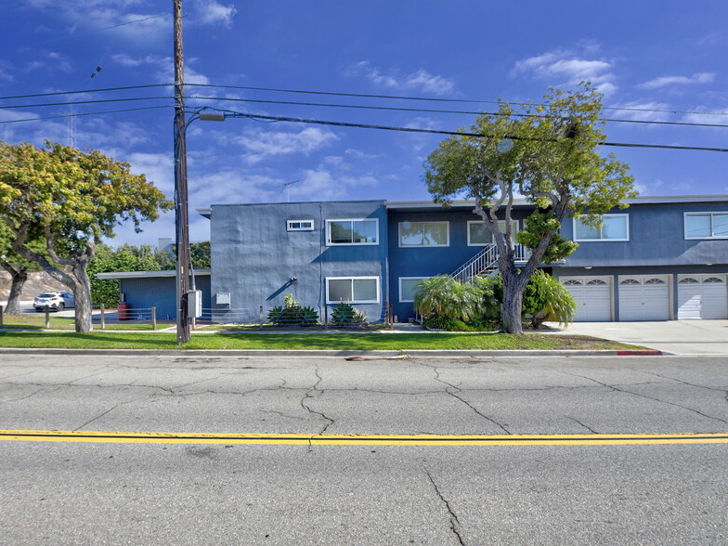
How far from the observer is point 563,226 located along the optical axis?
1929 cm

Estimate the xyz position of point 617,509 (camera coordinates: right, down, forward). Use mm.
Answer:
(1953, 1816, 3161)

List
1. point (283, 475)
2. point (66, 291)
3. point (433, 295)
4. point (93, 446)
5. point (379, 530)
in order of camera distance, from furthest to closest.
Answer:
point (66, 291) > point (433, 295) > point (93, 446) > point (283, 475) > point (379, 530)

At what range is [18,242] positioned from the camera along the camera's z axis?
535 inches

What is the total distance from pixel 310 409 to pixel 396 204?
1429 cm

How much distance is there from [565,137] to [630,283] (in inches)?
447

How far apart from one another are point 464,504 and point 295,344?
9.19m

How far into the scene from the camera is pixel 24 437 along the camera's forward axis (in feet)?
15.2

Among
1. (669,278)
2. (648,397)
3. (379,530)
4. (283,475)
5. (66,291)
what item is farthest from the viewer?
(66,291)

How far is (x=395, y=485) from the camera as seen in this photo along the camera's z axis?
3533mm

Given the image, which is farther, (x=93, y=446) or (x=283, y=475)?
(x=93, y=446)

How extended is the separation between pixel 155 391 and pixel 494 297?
13.2m

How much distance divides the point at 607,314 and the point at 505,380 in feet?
49.9

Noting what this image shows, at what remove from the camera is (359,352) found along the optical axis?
11.0 meters

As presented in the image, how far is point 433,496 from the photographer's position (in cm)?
335

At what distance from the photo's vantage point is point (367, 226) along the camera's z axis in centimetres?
1947

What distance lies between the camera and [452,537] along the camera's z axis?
110 inches

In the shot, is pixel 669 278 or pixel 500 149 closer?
pixel 500 149

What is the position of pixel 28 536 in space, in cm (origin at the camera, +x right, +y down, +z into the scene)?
(-230, 180, 277)

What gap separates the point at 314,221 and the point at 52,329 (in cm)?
1159

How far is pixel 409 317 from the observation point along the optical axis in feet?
64.9

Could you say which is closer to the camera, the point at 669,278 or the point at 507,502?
the point at 507,502

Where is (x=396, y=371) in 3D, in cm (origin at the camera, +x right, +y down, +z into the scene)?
(70, 210, 867)
